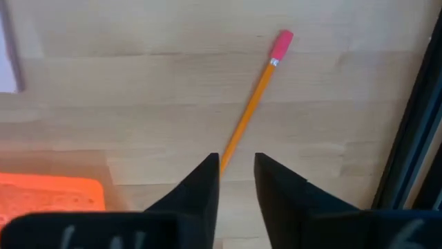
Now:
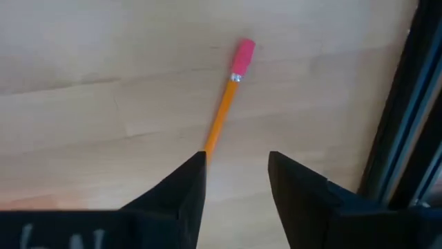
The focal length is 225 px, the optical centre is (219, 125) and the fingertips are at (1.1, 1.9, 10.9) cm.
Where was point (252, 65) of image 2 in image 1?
[288, 54]
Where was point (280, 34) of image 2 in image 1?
[315, 29]
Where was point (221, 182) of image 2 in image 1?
[246, 163]
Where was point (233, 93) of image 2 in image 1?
[269, 78]
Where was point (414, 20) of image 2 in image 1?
[434, 29]
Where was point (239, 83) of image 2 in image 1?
[276, 68]
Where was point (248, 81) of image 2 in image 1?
[284, 68]
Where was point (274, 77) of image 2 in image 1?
[306, 67]
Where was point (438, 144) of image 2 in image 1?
out of view
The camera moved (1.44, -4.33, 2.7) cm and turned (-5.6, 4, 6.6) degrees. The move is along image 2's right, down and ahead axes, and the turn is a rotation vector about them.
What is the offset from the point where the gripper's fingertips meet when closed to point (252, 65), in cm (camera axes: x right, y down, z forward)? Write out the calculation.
In image 1: (288, 54)
Lens distortion: small
Corrected for the turn = (288, 54) rotated by (5.6, -4, -6.6) degrees = (263, 24)
Disparity in y = 24 - 65 = -41 px
Pixels from centre = 24 - 125 = -101 px
Depth = (focal length * move down - pixels from centre * move ahead) / disparity = (225 * (-4.33) - (-101) * 2.7) / (-41) = (-974.25 - (-272.7)) / (-41) = -701.55 / (-41) = 17.1 cm
Right of the camera = (x - centre x) * depth / focal length = (252 - 219) * 17.1 / 225 = 2.5 cm
Down from the camera = (y - centre y) * depth / focal length = (65 - 125) * 17.1 / 225 = -4.6 cm
From the fingertips = (right, down, depth) - fingertips = (2.5, -4.6, 17.1) - (1.1, 1.9, 10.9) = (1.4, -6.5, 6.2) cm
Would the fingertips close on that exact spot? no
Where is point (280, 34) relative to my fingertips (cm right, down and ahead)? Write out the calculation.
In image 1: (315, 29)
Lens distortion: small
Corrected for the turn = (315, 29) rotated by (5.6, -4, -6.6) degrees = (288, -5)
Disparity in y = -5 - 34 = -39 px
Pixels from centre = -5 - 125 = -130 px
Depth = (focal length * move down - pixels from centre * move ahead) / disparity = (225 * (-4.33) - (-130) * 2.7) / (-39) = (-974.25 - (-351)) / (-39) = -623.25 / (-39) = 16.0 cm
Right of the camera = (x - centre x) * depth / focal length = (280 - 219) * 16.0 / 225 = 4.3 cm
Down from the camera = (y - centre y) * depth / focal length = (34 - 125) * 16.0 / 225 = -6.5 cm
From the fingertips = (right, down, depth) - fingertips = (4.3, -6.5, 16.0) - (1.1, 1.9, 10.9) = (3.2, -8.4, 5.1) cm
Would the fingertips close on that exact spot? no
